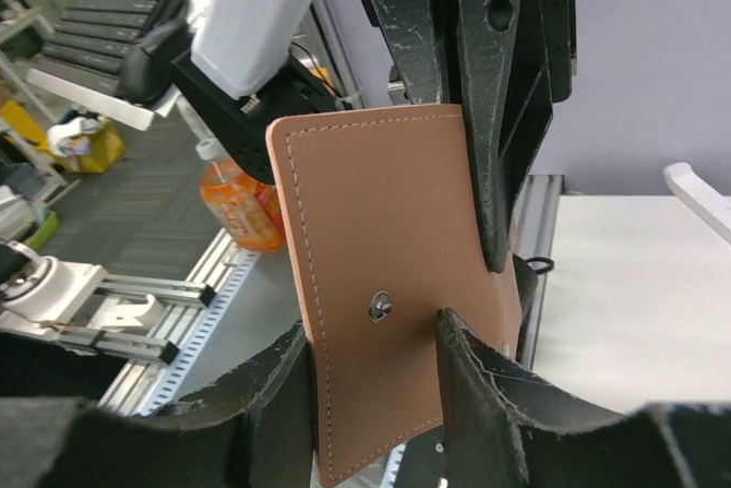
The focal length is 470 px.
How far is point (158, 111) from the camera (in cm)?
46.2
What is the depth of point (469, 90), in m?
0.15
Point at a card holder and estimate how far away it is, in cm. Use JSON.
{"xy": [369, 164], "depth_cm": 12.6}
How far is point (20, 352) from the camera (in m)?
0.83
